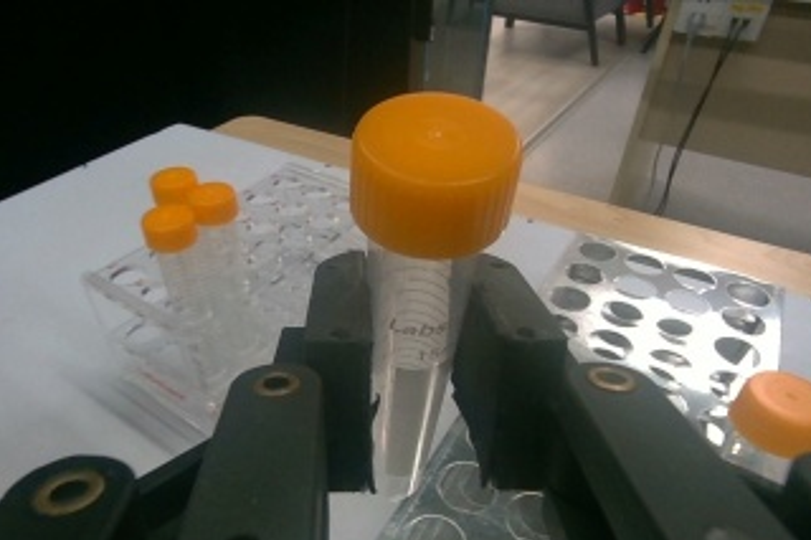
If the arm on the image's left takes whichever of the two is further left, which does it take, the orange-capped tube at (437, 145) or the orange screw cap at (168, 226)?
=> the orange screw cap
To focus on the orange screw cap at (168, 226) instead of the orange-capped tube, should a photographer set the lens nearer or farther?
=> farther
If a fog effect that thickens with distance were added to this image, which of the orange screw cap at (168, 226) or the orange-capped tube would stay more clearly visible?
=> the orange-capped tube
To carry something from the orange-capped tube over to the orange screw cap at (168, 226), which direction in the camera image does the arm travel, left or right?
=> left
